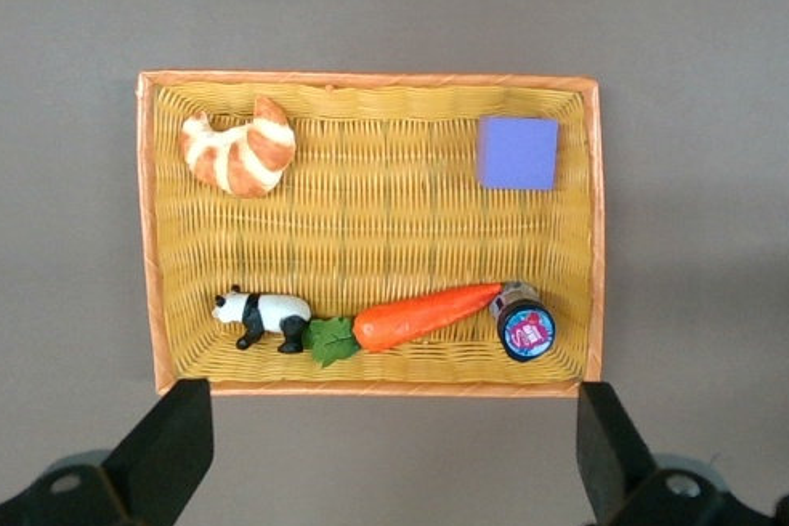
For the basket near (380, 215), what's the left/right correction for the gripper?
Options: left by 4 cm | right by 4 cm
left by 4 cm
Compute the distance along the gripper's forward axis from the finger tips to the basket.
Options: 159 cm | 83 cm | 43 cm
43 cm
